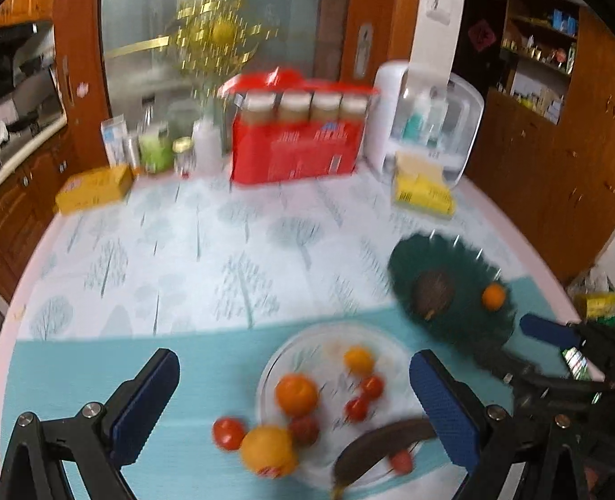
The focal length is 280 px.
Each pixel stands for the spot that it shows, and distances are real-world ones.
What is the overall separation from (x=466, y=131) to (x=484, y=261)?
1.104 ft

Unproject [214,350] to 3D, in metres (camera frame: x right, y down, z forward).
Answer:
(-0.107, 0.115, 0.291)

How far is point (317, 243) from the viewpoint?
44.4cm

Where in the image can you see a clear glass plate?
(268, 374)

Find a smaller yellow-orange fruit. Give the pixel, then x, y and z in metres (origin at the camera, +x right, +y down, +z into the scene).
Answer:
(359,359), at (0.058, 0.117, 0.280)

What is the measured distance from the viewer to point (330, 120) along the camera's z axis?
49.9 centimetres

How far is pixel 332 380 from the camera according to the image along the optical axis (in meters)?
0.283

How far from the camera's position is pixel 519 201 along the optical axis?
1531mm

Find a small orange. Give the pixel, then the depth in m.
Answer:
(494,296), 0.360 m

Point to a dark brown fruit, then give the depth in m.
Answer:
(433, 293), 0.330 m

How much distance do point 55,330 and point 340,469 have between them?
0.410 m

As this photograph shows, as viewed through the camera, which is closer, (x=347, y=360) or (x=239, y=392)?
(x=239, y=392)

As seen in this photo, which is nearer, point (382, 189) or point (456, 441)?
point (456, 441)

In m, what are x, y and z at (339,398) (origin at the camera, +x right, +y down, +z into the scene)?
(0.036, 0.159, 0.267)

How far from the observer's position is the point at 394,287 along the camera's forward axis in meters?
0.359

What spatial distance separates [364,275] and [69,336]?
0.442 meters

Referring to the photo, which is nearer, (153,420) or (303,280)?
(153,420)

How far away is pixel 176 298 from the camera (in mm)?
336

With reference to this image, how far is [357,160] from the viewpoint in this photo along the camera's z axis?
2.306ft

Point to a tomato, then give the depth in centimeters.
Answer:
(229,432), 20.4 centimeters

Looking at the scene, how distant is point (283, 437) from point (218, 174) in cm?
53.7

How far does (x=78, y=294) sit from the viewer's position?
312 mm

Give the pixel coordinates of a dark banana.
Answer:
(383,446)
